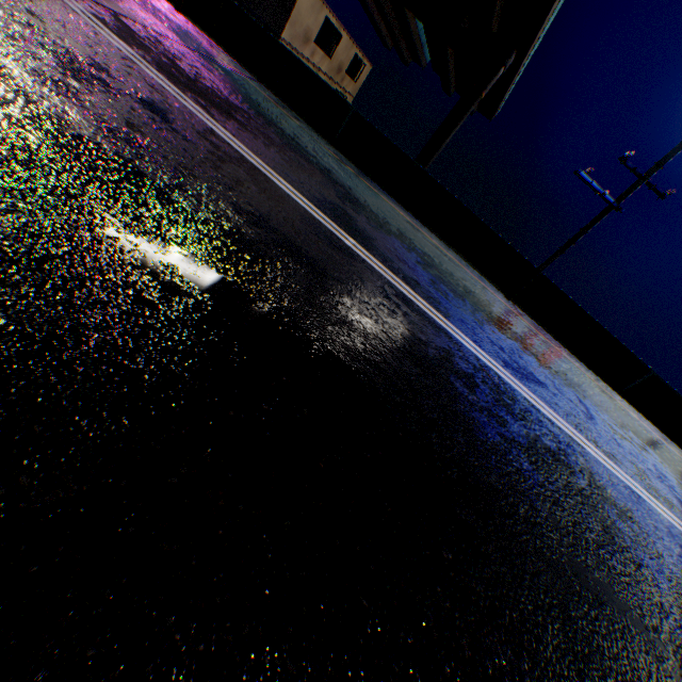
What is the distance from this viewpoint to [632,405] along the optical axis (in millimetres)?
12703

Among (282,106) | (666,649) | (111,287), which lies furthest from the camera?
(282,106)

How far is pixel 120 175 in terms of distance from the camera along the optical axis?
312cm

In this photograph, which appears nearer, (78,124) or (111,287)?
(111,287)

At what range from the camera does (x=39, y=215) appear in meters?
2.25

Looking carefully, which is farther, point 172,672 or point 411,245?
point 411,245

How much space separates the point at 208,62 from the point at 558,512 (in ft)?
40.2

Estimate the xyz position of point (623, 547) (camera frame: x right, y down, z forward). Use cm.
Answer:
(343, 250, 414)

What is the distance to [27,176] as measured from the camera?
242 cm

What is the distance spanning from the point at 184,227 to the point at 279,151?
4.95m

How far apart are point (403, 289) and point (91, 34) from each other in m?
6.16

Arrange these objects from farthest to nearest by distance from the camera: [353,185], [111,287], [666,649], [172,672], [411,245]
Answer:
[353,185] > [411,245] > [666,649] > [111,287] > [172,672]

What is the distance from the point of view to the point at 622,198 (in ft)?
33.3

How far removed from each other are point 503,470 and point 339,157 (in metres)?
11.0

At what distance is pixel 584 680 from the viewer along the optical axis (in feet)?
7.67

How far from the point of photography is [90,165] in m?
2.94

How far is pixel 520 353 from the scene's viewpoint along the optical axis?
308 inches

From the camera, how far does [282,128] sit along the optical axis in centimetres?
903

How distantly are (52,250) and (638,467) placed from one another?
10.1 metres

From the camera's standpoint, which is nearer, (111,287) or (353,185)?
(111,287)

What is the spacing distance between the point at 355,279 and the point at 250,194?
1834 millimetres

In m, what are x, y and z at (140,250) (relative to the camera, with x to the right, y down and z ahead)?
(-1.53, -0.68, 2.59)

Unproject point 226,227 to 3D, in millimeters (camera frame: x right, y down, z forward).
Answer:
(-1220, -1208, 3631)
